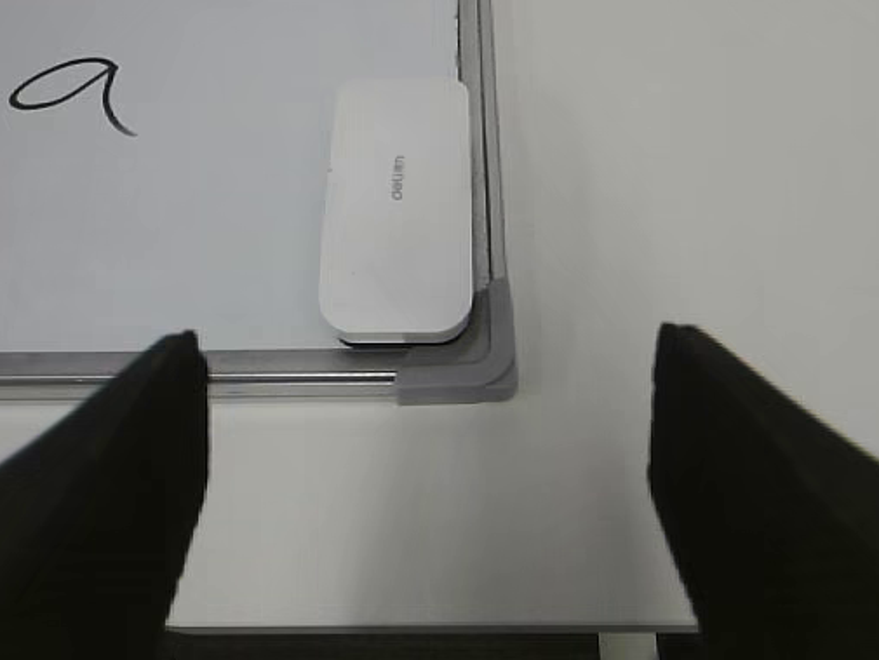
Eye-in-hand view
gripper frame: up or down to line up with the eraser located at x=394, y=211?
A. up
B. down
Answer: B. down
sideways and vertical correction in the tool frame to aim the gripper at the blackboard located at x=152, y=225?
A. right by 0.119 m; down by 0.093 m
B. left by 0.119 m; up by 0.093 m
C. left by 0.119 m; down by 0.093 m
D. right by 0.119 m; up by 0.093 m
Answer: C. left by 0.119 m; down by 0.093 m
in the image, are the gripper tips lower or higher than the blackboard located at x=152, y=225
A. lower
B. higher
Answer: A. lower
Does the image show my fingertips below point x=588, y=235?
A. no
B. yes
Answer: B. yes
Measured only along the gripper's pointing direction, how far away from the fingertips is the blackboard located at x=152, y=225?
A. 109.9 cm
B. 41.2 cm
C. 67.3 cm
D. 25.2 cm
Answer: D. 25.2 cm
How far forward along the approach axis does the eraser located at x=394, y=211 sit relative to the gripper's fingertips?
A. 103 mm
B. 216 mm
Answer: B. 216 mm
